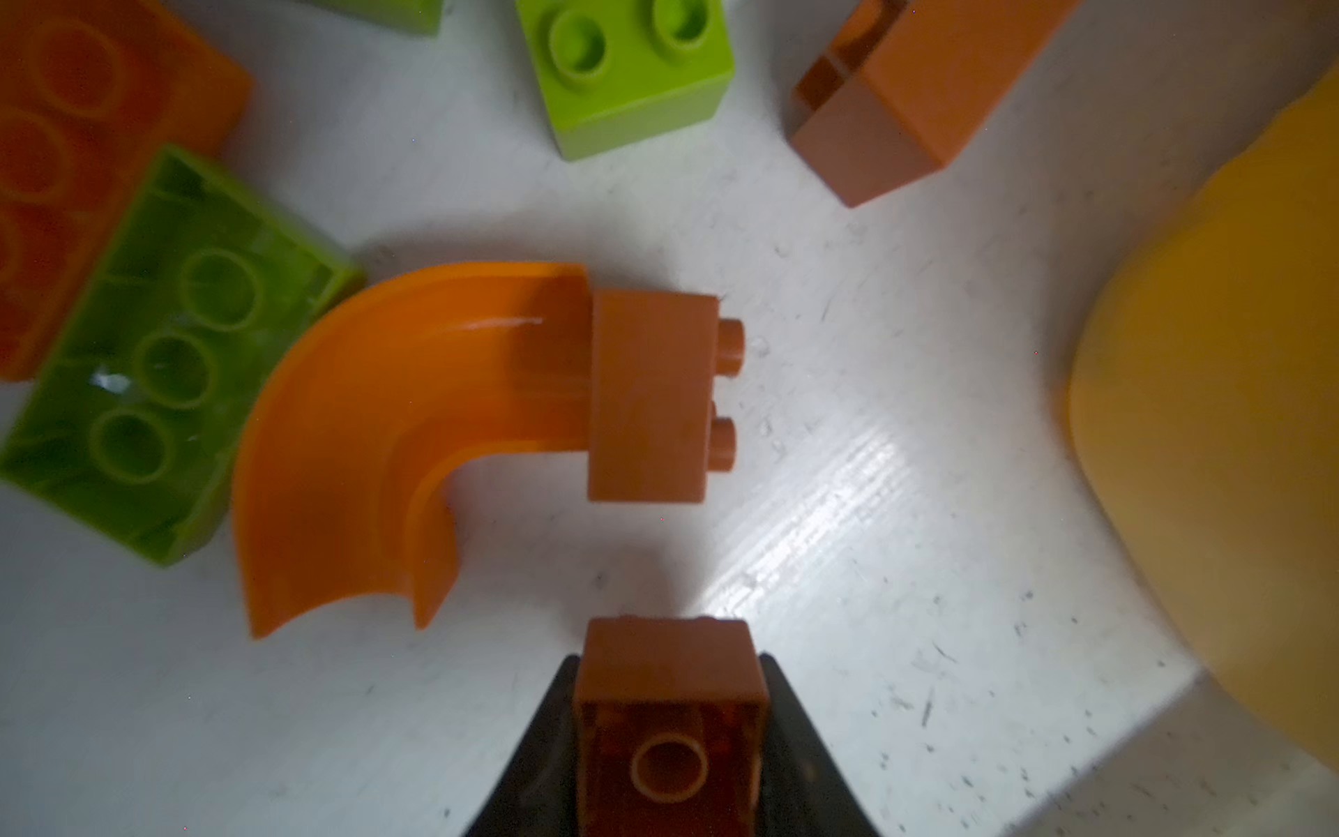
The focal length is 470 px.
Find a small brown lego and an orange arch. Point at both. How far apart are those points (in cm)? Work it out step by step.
Small brown lego: at (670, 674), depth ≈ 8.1 cm
Orange arch: at (363, 434), depth ≈ 9.0 cm
Gap across the image ≈ 7.0 cm
Depth gap = 9.0 - 8.1 = 0.9 cm
Straight-line distance = √(gap across the image² + depth gap²) = √(7.0² + 0.9²) = 7.1 cm
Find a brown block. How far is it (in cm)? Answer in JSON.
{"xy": [653, 395], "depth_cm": 7.3}
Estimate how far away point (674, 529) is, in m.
0.111
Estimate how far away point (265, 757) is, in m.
0.111
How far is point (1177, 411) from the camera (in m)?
0.083
